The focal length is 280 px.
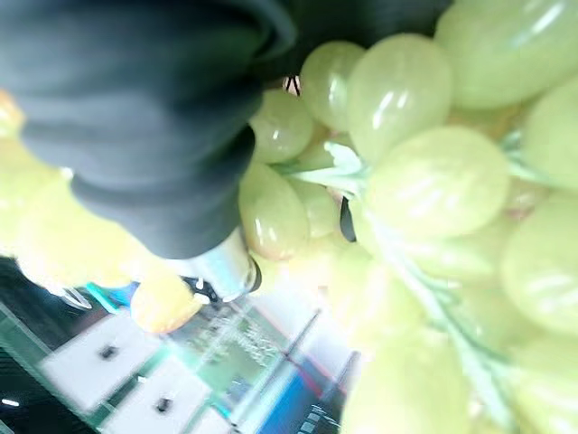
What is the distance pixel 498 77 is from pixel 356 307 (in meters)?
0.07

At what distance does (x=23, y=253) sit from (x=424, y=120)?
125mm

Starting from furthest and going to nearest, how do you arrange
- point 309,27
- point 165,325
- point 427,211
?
1. point 165,325
2. point 309,27
3. point 427,211

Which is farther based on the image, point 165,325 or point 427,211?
point 165,325

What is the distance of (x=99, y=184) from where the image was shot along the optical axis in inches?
2.30

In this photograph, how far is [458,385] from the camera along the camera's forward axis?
6.5cm

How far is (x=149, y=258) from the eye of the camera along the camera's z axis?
9.9 centimetres

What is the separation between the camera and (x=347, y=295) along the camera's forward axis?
92mm

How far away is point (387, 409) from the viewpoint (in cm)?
6.1

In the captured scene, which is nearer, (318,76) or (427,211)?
(427,211)

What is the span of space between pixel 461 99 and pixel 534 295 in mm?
48

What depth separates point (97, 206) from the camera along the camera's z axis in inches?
2.40

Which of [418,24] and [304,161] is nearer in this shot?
[418,24]

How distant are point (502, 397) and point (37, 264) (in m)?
0.14

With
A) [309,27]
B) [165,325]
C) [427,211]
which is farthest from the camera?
[165,325]

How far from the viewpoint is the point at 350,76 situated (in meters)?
0.08

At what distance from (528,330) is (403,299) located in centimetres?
2.7

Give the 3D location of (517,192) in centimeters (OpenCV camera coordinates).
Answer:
(5.5, -0.9, 6.5)

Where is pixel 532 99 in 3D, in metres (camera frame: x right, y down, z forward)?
(0.059, -0.030, 0.065)

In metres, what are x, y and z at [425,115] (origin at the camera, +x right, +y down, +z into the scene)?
(0.035, -0.027, 0.066)

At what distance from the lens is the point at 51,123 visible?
48mm

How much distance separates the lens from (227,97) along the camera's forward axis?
53 millimetres

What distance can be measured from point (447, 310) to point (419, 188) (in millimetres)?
33
